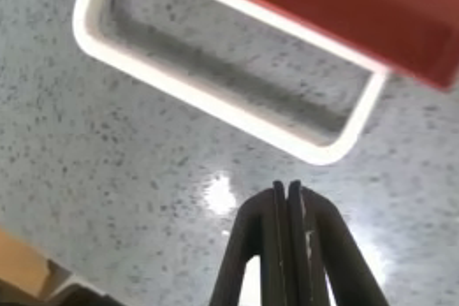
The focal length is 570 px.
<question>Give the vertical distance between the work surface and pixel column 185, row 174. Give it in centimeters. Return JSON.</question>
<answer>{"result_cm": 0.0}</answer>
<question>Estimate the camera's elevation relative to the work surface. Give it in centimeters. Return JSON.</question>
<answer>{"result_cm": 30.0}</answer>
